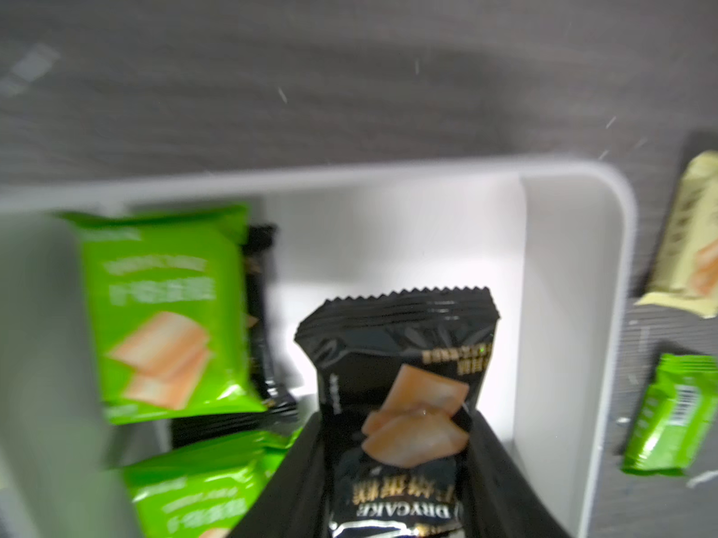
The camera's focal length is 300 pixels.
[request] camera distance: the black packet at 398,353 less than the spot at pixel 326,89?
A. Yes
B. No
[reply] A. Yes
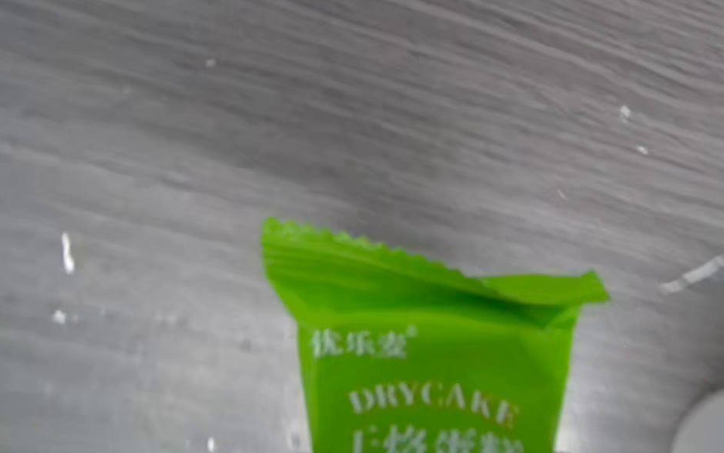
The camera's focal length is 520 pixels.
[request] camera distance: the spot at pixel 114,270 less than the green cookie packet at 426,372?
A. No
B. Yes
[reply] A. No
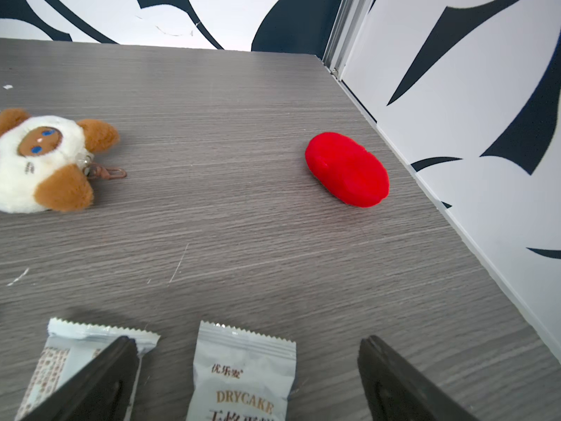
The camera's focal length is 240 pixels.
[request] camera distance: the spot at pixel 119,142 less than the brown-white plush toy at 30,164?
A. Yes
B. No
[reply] B. No
